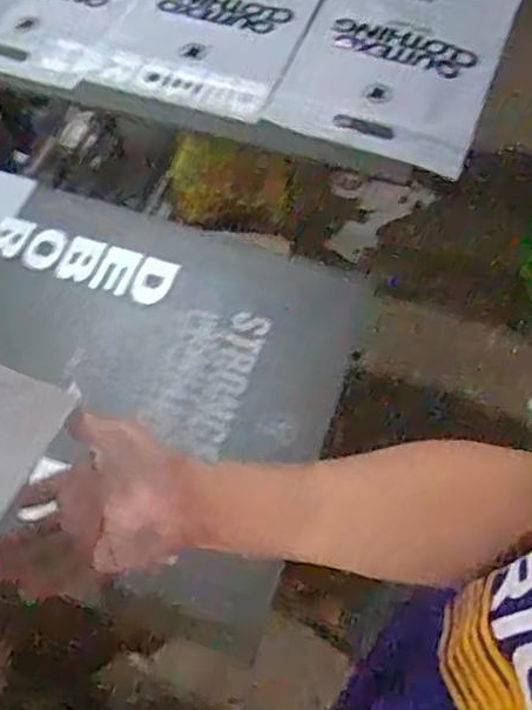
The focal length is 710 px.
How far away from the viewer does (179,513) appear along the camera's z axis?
0.508m

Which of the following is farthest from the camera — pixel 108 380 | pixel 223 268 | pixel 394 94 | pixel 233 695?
pixel 394 94

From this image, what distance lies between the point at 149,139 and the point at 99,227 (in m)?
0.182

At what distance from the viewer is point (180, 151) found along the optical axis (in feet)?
2.973

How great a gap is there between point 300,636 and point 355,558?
0.063m

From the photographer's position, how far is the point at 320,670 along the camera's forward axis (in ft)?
1.563

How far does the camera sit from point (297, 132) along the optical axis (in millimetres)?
869

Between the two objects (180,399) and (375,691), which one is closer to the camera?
(375,691)

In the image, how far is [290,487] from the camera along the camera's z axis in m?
0.510

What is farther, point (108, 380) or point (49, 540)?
point (108, 380)

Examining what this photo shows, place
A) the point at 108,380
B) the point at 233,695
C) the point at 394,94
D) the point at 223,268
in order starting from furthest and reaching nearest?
the point at 394,94 > the point at 223,268 > the point at 108,380 > the point at 233,695

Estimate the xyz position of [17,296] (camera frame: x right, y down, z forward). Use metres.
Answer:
(-0.265, -0.062, 0.738)

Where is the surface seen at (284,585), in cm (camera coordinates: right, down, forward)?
(1.2, 15.8, 49.7)

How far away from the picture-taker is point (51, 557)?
0.486 m

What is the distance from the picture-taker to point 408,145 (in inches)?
34.12

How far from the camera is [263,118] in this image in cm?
87.7

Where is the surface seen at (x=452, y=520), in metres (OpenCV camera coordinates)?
(0.119, 0.106, 0.476)

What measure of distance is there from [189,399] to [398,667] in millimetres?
316

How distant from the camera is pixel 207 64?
92.6 cm

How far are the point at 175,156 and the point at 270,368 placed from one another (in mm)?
357

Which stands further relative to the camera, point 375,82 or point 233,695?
point 375,82

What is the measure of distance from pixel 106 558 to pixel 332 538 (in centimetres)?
15.7

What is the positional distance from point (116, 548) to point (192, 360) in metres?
0.258
